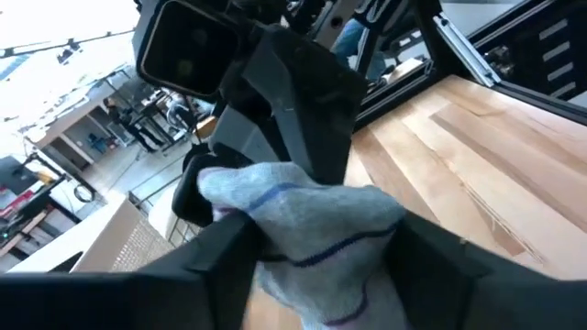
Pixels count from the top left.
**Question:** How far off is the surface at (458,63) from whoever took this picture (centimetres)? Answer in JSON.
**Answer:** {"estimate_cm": 53.9}

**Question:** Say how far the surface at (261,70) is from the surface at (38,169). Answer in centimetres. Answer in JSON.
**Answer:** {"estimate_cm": 466.1}

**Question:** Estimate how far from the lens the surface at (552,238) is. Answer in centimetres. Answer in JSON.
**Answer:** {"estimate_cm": 25.4}

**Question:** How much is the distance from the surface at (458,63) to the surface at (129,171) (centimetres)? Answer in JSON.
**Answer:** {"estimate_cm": 523.1}

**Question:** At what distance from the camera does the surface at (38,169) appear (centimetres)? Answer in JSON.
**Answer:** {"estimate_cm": 359.2}

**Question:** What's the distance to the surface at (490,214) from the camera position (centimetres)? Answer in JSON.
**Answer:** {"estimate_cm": 30.3}

